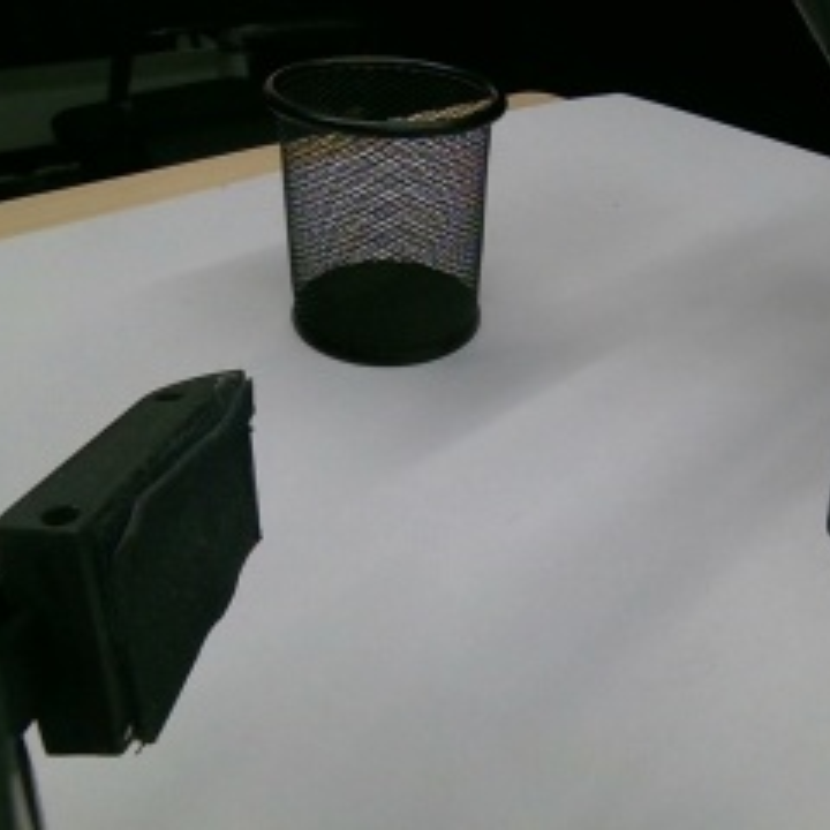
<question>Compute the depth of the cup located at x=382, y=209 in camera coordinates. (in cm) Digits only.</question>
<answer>26.9</answer>
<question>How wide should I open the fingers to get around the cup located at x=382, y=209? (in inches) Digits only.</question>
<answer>3.0</answer>
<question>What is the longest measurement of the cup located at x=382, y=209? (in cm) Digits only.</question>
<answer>12.9</answer>
